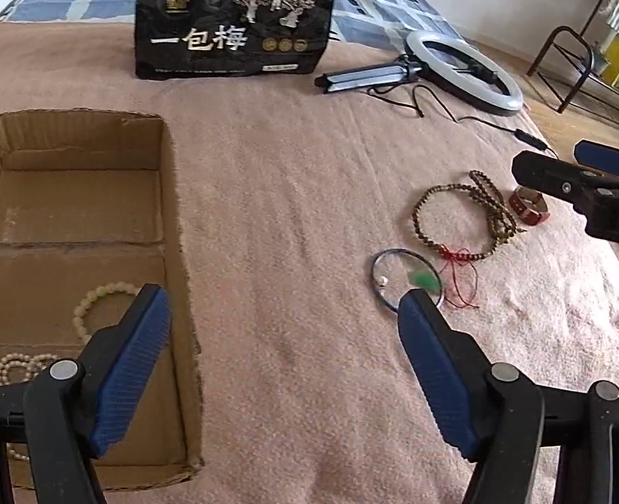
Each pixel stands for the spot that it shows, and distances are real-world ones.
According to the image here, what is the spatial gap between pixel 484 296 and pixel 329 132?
244mm

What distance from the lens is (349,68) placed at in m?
0.51

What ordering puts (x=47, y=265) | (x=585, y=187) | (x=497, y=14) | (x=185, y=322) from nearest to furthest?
(x=585, y=187)
(x=185, y=322)
(x=47, y=265)
(x=497, y=14)

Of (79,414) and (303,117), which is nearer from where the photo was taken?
(79,414)

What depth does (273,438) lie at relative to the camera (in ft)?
0.79

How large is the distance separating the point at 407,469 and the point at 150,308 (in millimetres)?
239

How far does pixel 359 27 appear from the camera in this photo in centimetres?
64.7

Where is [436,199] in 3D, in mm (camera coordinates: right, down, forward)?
(141, -55, 414)

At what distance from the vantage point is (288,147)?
1.283 feet

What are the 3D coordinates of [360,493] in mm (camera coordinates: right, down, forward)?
(38, 171, 235)

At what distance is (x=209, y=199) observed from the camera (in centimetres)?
32.8

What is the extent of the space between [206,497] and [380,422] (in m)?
0.13

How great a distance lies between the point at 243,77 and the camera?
0.45 meters

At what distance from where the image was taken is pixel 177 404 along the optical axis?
0.749 ft

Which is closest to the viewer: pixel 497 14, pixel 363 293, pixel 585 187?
pixel 585 187

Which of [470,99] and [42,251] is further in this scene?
[470,99]

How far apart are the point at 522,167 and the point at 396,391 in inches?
7.32

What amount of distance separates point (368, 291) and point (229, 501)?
198mm

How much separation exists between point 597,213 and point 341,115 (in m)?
0.36

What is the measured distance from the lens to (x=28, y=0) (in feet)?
1.44

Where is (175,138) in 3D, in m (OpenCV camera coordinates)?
(-0.131, -0.109, 0.353)

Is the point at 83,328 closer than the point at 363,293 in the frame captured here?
Yes

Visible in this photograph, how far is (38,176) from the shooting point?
10.71 inches
